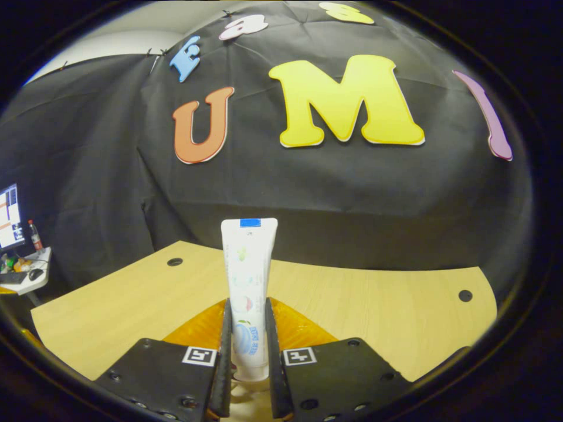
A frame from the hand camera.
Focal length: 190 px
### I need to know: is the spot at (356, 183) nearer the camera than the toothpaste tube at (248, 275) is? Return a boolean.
false

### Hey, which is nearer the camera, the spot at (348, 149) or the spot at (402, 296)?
spot at (402, 296)

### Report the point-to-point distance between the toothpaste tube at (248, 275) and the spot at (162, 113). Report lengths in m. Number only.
0.91

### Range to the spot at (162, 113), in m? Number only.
0.62

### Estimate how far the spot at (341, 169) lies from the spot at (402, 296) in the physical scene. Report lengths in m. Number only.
0.35

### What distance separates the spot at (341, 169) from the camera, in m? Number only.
0.41

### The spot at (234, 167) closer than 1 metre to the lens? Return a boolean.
true

